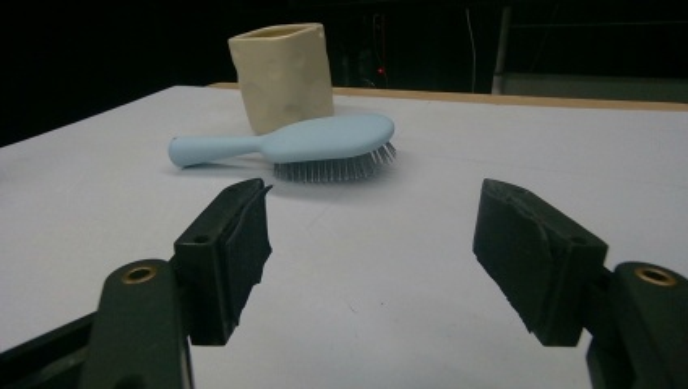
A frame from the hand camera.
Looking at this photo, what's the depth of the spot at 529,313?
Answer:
approximately 0.08m
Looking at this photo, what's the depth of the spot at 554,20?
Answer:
approximately 1.35m
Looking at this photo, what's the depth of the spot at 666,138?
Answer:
approximately 0.30m
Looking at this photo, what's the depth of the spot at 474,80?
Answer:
approximately 1.56m
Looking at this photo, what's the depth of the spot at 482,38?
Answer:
approximately 1.46m
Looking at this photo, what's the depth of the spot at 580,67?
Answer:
approximately 1.38m
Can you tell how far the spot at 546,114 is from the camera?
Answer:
approximately 0.37m
